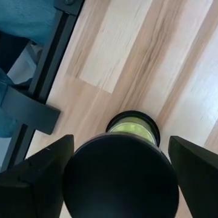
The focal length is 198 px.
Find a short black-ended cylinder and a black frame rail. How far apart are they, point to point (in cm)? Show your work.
Short black-ended cylinder: pixel (121, 178), depth ≈ 7.3 cm
Black frame rail: pixel (39, 91), depth ≈ 18.4 cm
Difference across the image ≈ 7.9 cm
Depth difference = 18.4 - 7.3 = 11.1 cm
Total distance = √(difference across the image² + depth difference²) = √(7.9² + 11.1²) = 13.6 cm
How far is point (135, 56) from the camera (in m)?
0.164
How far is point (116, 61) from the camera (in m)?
0.167
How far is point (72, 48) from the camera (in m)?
0.174
